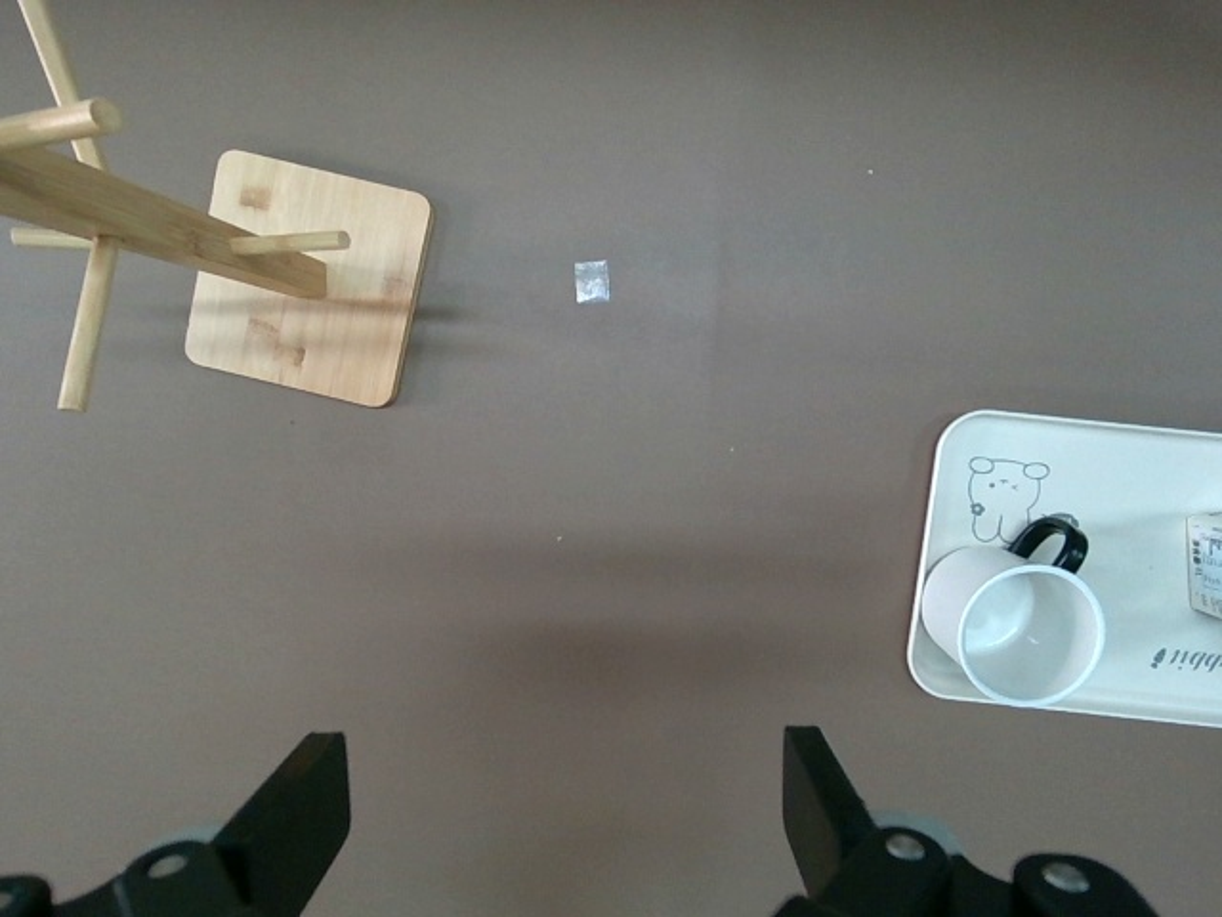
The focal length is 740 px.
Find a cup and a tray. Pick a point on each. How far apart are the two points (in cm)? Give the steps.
Cup: at (1020, 621), depth ≈ 55.7 cm
Tray: at (1131, 482), depth ≈ 54.4 cm
Difference across the image ≈ 13.0 cm
Depth difference = 55.7 - 54.4 = 1.3 cm
Straight-line distance = √(difference across the image² + depth difference²) = √(13.0² + 1.3²) = 13.1 cm
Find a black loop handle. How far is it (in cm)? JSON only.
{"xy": [1041, 530], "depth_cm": 52.7}
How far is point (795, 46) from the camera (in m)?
0.53
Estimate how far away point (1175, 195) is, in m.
0.53
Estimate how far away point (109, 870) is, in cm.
60.0
